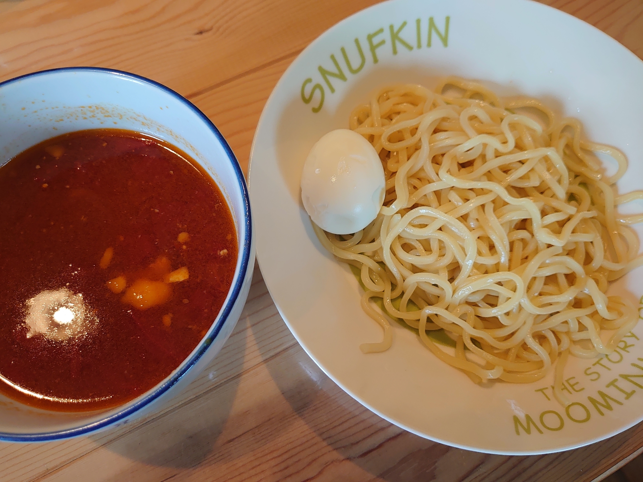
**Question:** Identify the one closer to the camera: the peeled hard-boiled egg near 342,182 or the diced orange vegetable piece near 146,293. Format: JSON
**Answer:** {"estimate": "diced orange vegetable piece"}

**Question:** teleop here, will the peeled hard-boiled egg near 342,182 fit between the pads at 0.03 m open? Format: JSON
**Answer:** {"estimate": false}

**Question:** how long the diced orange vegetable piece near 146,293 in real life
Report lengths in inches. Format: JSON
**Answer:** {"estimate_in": 0.9}

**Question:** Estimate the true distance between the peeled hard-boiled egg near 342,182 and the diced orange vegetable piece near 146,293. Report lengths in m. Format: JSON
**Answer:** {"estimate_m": 0.112}

